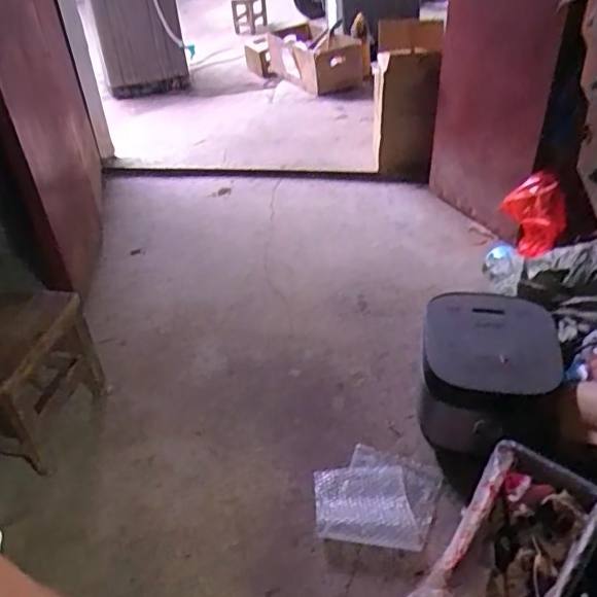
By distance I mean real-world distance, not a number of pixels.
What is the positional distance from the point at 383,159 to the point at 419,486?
4.792 ft

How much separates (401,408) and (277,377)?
0.312 meters

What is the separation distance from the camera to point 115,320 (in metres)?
1.722

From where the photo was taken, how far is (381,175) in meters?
2.251

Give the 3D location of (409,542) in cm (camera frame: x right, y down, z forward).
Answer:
(19.8, 43.7, 107.7)

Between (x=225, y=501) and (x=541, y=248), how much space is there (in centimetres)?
106.4

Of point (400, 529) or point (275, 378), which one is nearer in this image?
point (400, 529)

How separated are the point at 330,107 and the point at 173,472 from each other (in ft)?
6.435

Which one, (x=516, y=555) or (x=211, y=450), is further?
(x=211, y=450)

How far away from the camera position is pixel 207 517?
3.807 ft

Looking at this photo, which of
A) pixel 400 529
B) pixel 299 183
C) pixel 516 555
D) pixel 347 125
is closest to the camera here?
pixel 516 555

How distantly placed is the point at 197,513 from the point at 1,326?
0.537 m

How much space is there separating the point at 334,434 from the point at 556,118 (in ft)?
3.221

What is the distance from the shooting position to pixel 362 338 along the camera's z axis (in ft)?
5.078

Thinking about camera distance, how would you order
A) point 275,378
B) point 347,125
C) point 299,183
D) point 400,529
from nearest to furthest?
point 400,529
point 275,378
point 299,183
point 347,125

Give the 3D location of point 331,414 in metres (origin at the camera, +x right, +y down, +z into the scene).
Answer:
(0.074, 0.257, 1.336)

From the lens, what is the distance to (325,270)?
1827 mm

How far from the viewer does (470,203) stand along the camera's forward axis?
192.3cm

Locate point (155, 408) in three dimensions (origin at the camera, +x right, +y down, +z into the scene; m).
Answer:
(-0.339, 0.261, 1.433)

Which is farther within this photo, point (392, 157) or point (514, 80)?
point (392, 157)

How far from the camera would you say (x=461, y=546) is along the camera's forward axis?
913mm

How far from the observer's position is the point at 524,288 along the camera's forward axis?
4.433ft

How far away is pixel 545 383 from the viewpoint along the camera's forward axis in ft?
3.530
